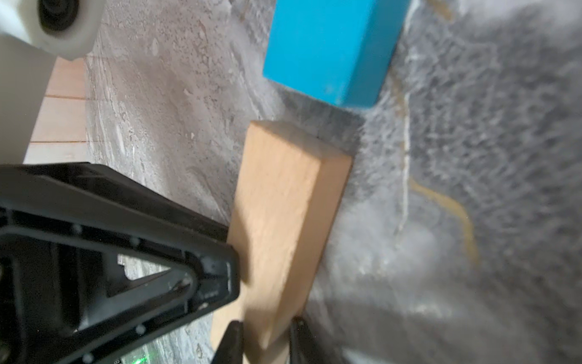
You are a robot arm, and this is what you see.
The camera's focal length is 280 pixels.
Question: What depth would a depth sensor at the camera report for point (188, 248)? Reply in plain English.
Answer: Looks like 88 mm.

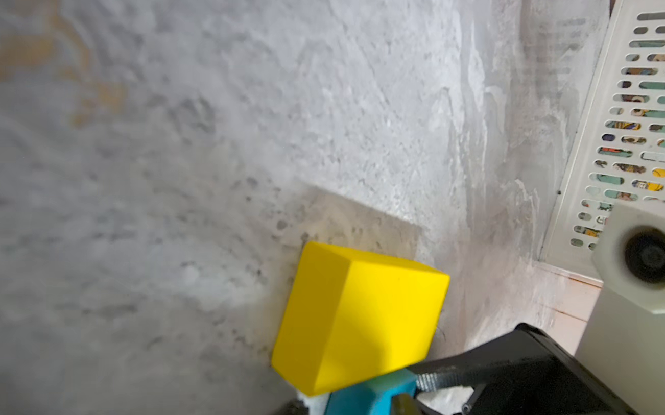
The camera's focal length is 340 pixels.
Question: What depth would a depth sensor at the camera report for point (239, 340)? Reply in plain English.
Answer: Looks like 74 mm.

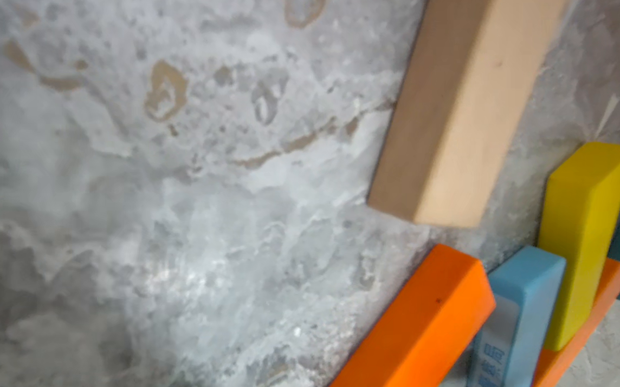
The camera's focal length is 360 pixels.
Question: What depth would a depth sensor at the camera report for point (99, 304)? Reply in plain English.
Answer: Looks like 59 mm.

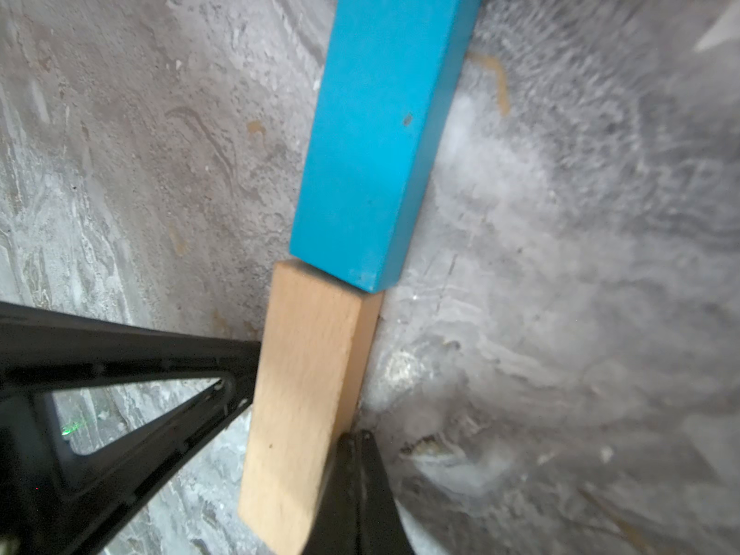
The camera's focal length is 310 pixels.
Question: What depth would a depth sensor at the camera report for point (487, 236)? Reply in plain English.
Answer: Looks like 75 mm.

